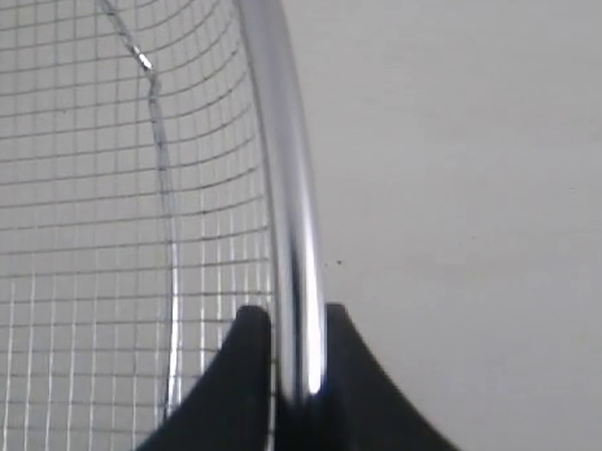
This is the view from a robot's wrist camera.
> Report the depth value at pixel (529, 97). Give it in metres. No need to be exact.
0.20 m.
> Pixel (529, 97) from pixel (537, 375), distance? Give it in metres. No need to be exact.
0.08 m.
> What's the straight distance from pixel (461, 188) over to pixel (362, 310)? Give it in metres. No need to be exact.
0.05 m.
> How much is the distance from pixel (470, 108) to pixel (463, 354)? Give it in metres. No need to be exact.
0.07 m.
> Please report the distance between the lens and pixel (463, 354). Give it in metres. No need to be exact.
0.19 m.
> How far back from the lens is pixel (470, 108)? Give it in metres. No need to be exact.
0.20 m.
